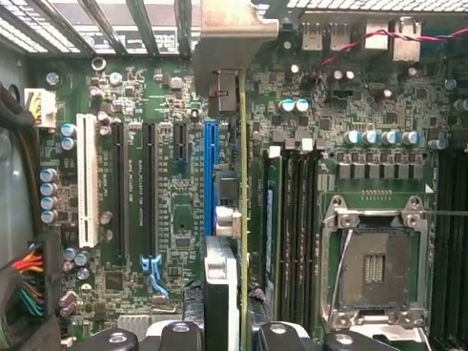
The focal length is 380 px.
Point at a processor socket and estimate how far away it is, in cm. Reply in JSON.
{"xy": [373, 269], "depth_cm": 26.4}
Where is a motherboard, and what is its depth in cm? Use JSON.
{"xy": [152, 199], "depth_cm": 25.4}
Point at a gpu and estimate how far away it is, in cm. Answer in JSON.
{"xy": [224, 294], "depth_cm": 12.2}
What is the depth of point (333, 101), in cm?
25.5
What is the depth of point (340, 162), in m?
0.258
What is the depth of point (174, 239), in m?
0.259
